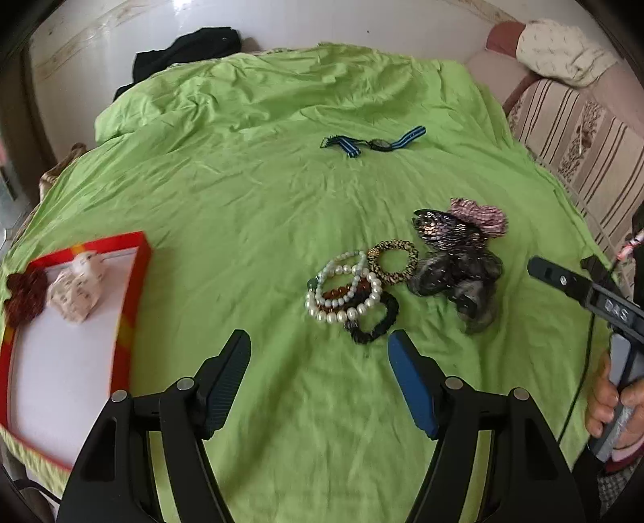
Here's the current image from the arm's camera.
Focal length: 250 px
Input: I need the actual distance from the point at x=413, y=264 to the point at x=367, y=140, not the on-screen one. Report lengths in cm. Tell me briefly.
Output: The point at x=367, y=140 lies at a distance from the point at x=413, y=264 of about 32.1 centimetres.
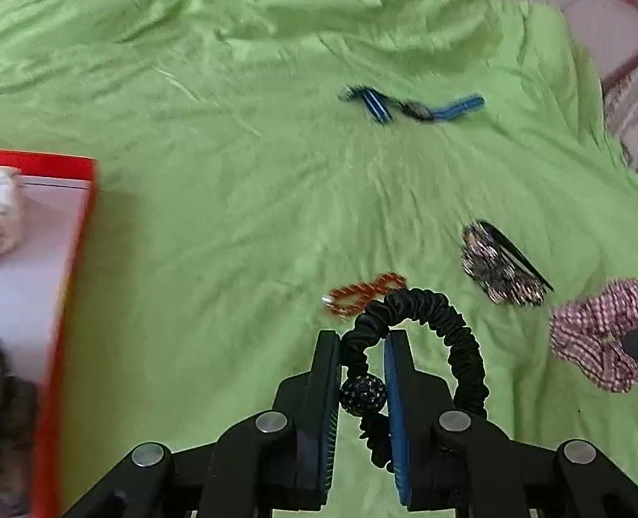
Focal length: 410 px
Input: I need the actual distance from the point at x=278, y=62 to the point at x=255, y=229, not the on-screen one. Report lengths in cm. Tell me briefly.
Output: The point at x=255, y=229 lies at a distance from the point at x=278, y=62 of about 29.6 centimetres.
